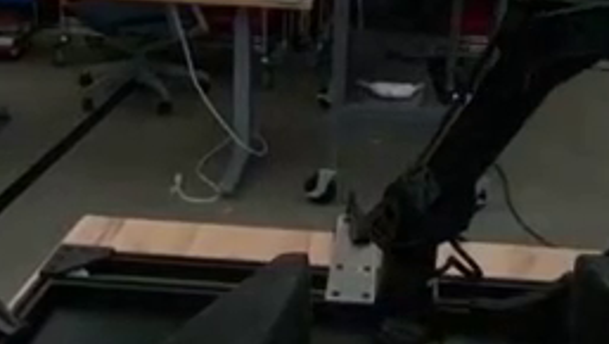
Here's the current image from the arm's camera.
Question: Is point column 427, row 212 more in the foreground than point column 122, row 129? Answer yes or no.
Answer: yes

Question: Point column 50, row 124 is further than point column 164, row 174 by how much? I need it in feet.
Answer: 1.6 feet

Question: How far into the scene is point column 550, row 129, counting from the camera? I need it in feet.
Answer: 12.6 feet

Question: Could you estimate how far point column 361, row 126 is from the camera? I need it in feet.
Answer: 12.3 feet

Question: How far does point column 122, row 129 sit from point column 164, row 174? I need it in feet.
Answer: 1.8 feet

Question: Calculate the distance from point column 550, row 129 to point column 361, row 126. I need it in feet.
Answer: 3.3 feet

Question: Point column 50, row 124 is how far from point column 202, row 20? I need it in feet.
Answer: 2.9 feet

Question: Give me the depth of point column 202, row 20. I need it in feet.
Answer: 12.1 feet

